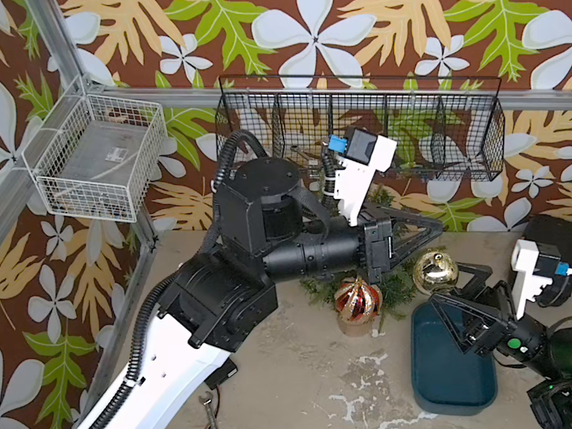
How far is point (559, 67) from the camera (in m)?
0.92
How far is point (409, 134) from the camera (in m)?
1.02
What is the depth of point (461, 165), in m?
1.11
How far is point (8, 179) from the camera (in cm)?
73.7
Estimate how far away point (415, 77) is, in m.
0.93
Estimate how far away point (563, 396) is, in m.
0.58
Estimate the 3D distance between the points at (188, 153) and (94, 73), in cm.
23.3
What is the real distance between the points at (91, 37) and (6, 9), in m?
0.15
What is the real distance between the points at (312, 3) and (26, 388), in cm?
84.4
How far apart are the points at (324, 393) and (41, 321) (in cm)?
54.4
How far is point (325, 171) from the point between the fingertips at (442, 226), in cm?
14.2
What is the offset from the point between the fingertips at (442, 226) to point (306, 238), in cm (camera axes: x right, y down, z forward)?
-14.2, 1.7, -5.1
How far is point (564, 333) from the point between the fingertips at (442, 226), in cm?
19.9
